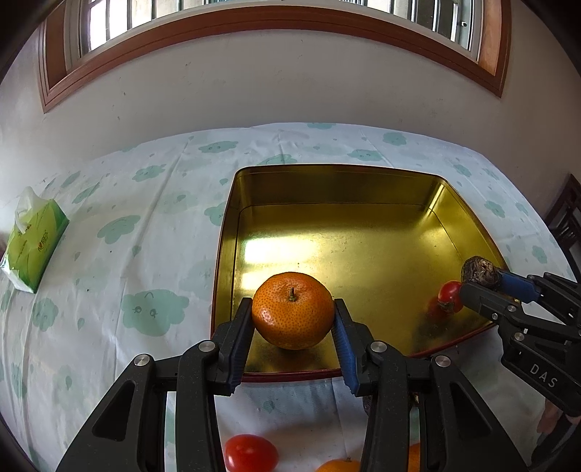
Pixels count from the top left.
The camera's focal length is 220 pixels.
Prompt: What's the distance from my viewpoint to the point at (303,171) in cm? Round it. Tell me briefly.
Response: Looks like 21 centimetres.

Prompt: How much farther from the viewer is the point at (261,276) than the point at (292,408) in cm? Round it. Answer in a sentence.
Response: The gap is 6 centimetres.

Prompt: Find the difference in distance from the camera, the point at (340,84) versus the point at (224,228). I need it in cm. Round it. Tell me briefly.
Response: Looks like 29 centimetres.

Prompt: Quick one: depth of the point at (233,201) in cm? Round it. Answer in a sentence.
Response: It's 18 centimetres away.

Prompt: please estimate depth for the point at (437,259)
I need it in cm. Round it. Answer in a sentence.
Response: That's 20 centimetres.

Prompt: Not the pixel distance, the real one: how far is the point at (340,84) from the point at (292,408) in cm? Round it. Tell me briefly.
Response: About 61 centimetres apart.

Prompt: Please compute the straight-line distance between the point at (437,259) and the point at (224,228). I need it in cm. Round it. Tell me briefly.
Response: Just about 20 centimetres.

